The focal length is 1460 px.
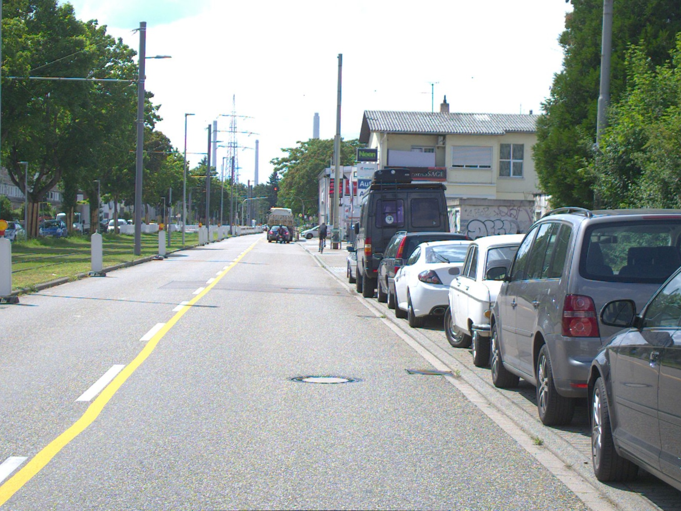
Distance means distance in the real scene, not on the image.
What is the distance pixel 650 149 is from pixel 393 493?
93.4 ft

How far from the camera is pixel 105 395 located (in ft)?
42.9

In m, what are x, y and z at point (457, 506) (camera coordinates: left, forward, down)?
(-0.66, 8.20, 1.40)

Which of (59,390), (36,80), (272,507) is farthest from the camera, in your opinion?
(36,80)

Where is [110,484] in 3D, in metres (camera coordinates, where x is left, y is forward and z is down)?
(1.38, 8.72, 1.36)

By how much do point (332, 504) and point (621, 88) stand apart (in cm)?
3189

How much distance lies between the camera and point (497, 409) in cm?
1256

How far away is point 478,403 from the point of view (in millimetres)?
12917

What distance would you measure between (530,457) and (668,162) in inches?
930

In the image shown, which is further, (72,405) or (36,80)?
(36,80)

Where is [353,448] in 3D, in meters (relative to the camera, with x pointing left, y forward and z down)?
(-0.10, 10.25, 1.35)

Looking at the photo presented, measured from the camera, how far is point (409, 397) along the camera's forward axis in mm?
13118

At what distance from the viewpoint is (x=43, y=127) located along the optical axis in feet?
245

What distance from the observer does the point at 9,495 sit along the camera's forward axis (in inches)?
343

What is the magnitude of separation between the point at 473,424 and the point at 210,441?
87.7 inches

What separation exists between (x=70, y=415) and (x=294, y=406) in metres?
1.88

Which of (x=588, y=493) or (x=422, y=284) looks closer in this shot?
(x=588, y=493)

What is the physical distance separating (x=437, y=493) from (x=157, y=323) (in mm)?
13370

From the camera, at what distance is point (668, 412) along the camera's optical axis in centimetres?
705

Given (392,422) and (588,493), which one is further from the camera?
(392,422)

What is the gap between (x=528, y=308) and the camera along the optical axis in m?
12.4

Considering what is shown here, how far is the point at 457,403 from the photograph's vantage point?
1293 cm

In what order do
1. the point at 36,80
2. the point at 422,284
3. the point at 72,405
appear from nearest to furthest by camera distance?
the point at 72,405 < the point at 422,284 < the point at 36,80
